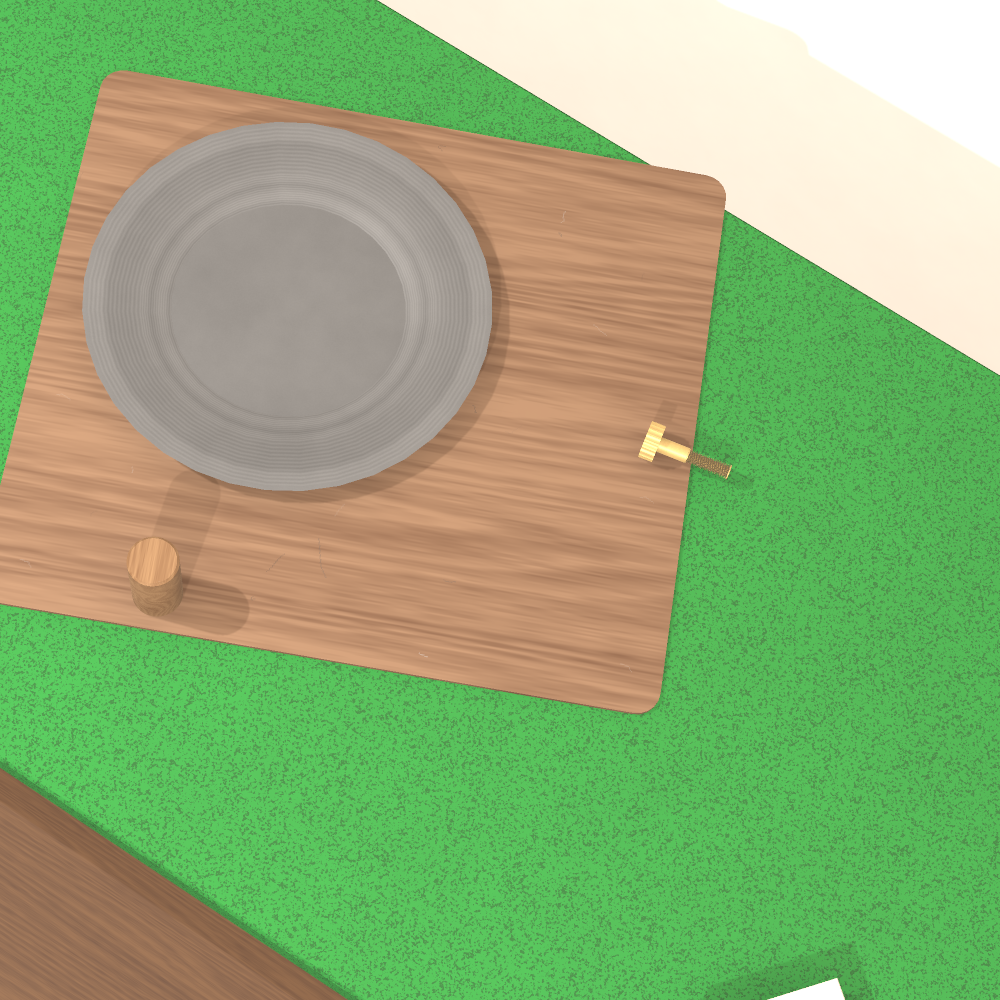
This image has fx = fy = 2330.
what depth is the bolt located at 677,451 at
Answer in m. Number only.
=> 1.44
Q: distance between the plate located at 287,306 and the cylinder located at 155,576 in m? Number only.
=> 0.22
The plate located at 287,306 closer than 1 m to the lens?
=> No
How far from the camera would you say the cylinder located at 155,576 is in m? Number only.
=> 1.34
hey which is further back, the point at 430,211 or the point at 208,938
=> point at 208,938
